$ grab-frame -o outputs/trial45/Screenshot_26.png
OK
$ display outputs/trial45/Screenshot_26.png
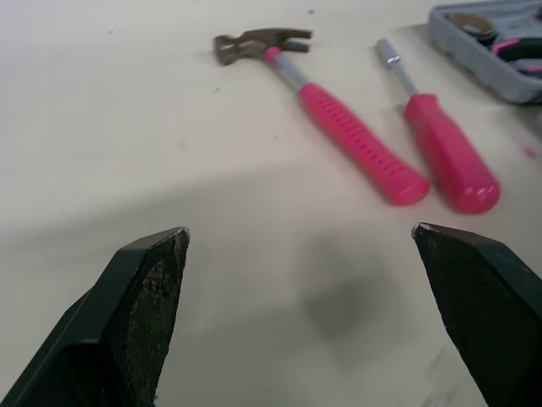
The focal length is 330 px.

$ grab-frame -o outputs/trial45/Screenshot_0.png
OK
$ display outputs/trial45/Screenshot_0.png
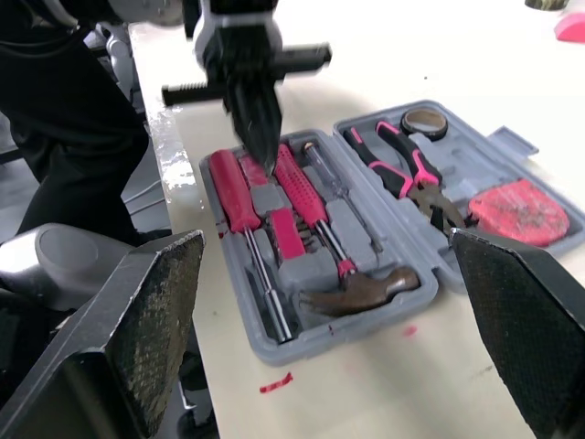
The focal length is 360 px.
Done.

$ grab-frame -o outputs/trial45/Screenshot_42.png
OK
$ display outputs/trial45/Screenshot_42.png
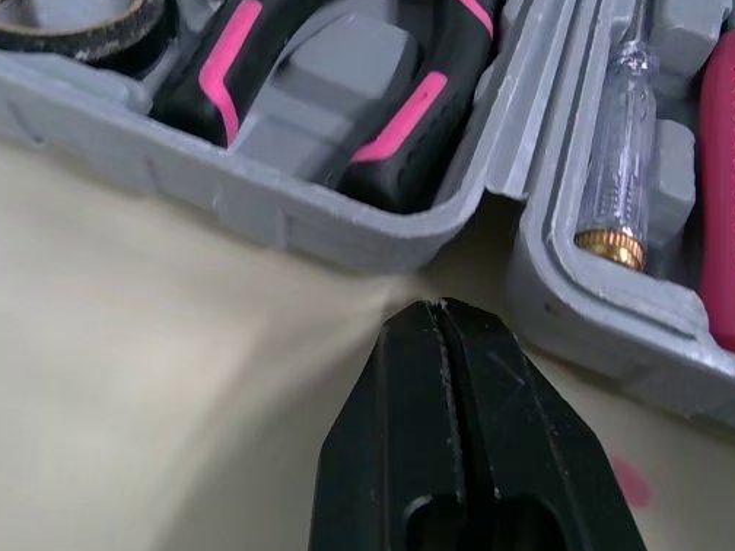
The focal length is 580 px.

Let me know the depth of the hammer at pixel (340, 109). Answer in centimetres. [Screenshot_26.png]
That's 18.7cm.
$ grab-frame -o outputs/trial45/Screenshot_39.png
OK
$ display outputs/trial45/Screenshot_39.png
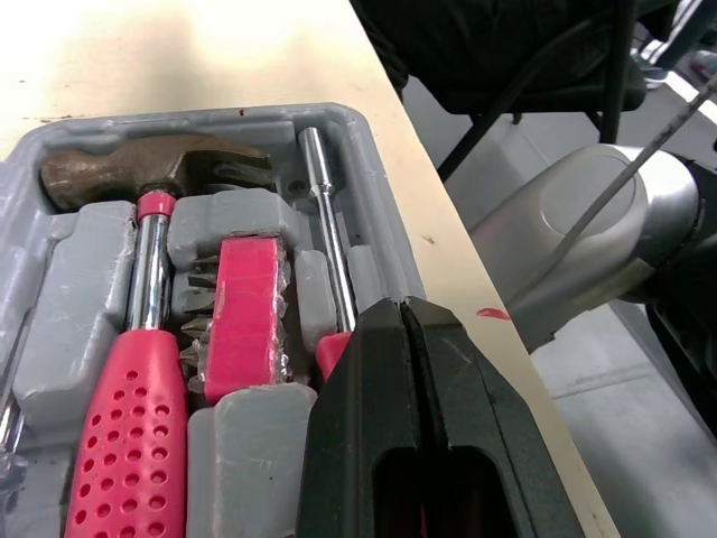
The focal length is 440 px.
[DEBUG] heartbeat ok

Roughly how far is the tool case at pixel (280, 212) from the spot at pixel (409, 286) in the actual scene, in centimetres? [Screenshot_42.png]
My estimate is 2.7cm.
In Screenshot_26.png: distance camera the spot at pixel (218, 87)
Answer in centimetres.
About 20.9cm.
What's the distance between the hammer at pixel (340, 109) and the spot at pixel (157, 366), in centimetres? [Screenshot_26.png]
Straight line: 15.6cm.
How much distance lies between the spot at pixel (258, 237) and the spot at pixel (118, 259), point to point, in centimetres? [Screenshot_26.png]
That's roughly 7.4cm.
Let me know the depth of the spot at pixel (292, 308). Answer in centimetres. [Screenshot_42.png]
I'd say 9.8cm.
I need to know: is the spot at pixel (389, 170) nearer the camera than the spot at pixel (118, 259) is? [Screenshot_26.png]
no
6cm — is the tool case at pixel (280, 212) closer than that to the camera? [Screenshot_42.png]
no
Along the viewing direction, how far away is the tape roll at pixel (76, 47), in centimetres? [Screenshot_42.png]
About 9.9cm.
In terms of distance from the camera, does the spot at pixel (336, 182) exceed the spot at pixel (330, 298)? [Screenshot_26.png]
yes
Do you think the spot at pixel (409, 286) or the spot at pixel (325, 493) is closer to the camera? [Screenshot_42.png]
That's the spot at pixel (325, 493).
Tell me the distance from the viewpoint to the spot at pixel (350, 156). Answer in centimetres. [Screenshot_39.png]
I'd say 15.0cm.
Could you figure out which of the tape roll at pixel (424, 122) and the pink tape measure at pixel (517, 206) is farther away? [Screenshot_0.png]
The tape roll is more distant.
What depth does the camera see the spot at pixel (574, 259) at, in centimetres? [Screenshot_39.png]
I'd estimate 26.3cm.
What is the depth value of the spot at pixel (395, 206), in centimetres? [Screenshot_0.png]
It's roughly 26.6cm from the lens.
